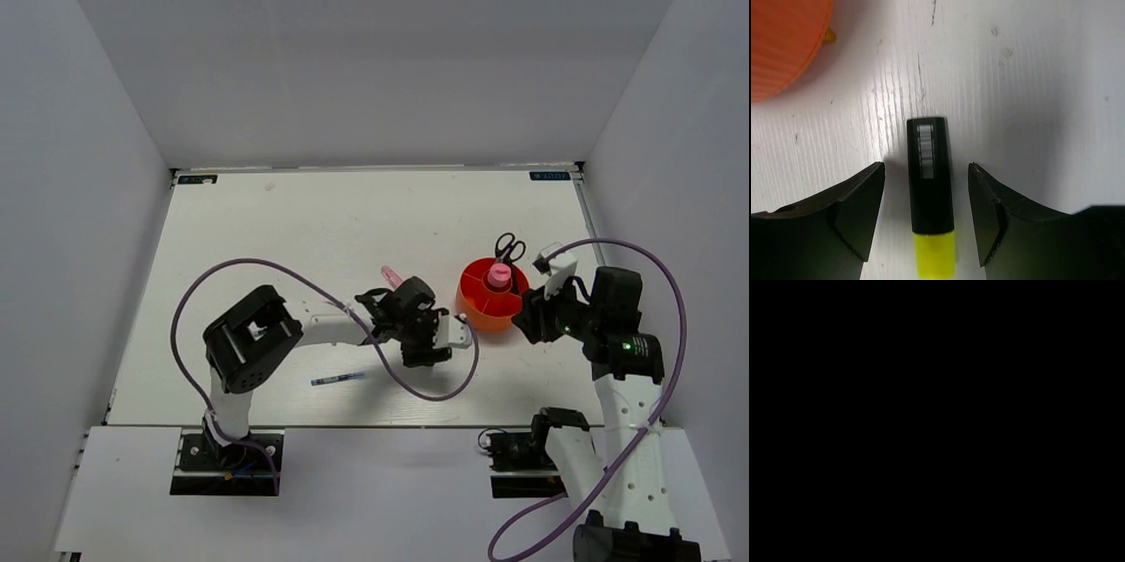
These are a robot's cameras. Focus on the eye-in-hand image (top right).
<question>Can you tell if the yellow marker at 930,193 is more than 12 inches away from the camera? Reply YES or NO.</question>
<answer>NO</answer>
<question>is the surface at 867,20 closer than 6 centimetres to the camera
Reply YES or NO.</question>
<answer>NO</answer>
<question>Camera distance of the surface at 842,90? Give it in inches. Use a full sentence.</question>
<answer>The depth of the surface at 842,90 is 6.0 inches.</answer>
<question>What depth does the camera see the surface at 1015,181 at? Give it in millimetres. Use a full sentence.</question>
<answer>The camera is separated from the surface at 1015,181 by 151 millimetres.</answer>
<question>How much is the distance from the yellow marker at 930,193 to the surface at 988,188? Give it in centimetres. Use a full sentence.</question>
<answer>The actual distance between the yellow marker at 930,193 and the surface at 988,188 is close to 5.2 centimetres.</answer>
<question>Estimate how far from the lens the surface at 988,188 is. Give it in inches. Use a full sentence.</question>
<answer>The surface at 988,188 has a depth from the camera of 3.9 inches.</answer>
